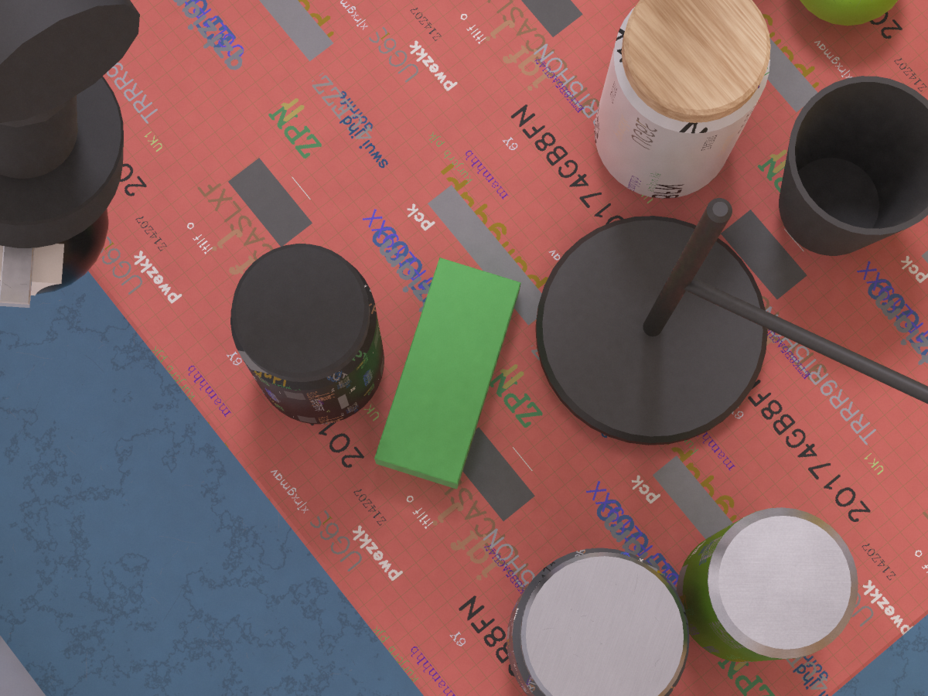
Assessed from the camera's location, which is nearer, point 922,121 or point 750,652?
point 750,652

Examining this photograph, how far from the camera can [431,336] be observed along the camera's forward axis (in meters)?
0.921

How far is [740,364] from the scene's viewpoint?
3.052 feet

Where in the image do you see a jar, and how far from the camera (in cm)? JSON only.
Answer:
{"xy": [598, 629], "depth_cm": 81.4}

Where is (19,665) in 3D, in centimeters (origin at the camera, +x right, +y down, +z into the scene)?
(-43.5, 31.1, 180.1)

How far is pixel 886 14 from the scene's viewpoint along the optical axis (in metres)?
0.980

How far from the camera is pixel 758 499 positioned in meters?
0.932

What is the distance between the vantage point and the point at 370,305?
32.66 inches

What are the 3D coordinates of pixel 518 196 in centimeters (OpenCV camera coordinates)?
(2.8, -7.9, 96.0)

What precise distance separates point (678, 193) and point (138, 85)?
0.289 metres

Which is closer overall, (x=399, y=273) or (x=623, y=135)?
(x=623, y=135)

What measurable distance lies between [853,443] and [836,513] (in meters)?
0.037

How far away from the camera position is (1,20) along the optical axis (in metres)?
0.601

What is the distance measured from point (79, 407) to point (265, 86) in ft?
3.144

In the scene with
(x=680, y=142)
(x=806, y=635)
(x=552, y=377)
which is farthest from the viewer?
(x=552, y=377)

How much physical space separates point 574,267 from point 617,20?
141 millimetres

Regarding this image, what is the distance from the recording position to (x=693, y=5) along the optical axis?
83.2cm

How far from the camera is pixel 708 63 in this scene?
0.827m
